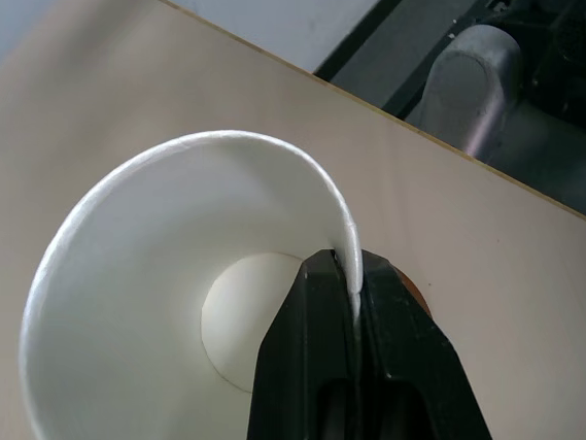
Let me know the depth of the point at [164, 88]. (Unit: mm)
The point at [164, 88] sits about 378 mm away.
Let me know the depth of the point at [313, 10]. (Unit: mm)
The point at [313, 10] sits about 961 mm away.
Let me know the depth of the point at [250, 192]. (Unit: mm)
The point at [250, 192] sits about 105 mm away.
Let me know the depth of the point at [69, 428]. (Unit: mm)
The point at [69, 428] sits about 75 mm away.
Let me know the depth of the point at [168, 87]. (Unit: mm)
The point at [168, 87] sits about 377 mm away.
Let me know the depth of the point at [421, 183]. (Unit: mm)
The point at [421, 183] sits about 259 mm away.
